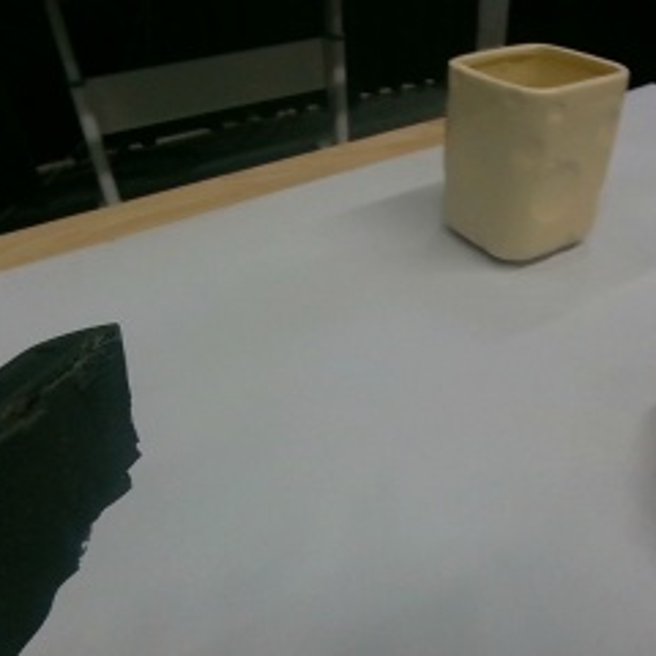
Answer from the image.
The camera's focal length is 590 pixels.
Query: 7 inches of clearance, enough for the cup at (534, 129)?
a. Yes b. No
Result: a
